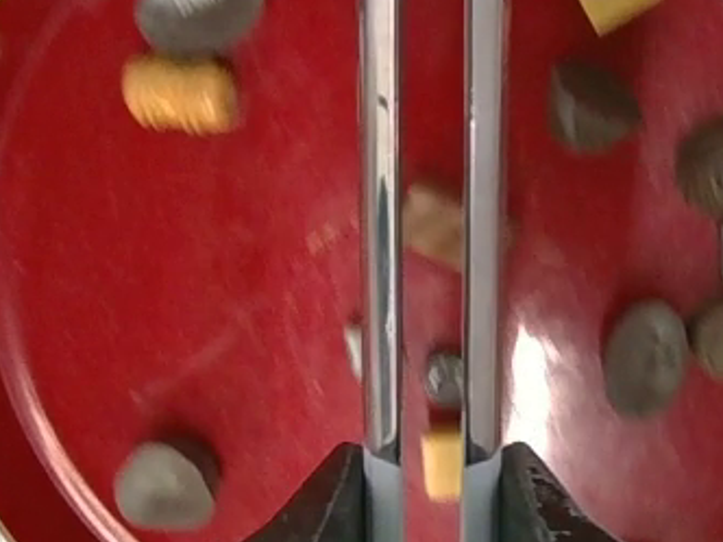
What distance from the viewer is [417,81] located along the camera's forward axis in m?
0.289

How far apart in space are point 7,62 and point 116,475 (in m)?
0.136

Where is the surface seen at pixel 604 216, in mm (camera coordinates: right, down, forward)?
(75, -17, 288)

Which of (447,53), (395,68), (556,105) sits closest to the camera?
(395,68)

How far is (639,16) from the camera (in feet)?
0.890

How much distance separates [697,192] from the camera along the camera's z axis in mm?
269

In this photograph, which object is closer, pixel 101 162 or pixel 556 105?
pixel 556 105

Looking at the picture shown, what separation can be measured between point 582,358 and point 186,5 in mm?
160

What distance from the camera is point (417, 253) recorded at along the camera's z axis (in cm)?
30.1

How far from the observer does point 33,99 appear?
0.310m

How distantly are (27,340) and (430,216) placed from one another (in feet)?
0.491

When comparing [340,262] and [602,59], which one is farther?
[340,262]

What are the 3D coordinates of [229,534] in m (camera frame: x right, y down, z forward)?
(-0.047, 0.095, 0.337)

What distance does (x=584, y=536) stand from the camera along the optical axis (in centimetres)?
9.7

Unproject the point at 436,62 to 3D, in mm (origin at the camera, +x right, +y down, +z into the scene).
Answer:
(23, -62, 287)

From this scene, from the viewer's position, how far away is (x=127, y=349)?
328mm

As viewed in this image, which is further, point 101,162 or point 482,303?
point 101,162

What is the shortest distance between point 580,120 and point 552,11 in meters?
0.037

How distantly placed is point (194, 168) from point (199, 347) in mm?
60

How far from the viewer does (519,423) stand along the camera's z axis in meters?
0.308

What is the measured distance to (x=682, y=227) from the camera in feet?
0.932

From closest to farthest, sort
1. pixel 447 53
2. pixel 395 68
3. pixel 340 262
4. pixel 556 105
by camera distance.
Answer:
1. pixel 395 68
2. pixel 556 105
3. pixel 447 53
4. pixel 340 262

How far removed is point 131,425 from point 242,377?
0.046 metres
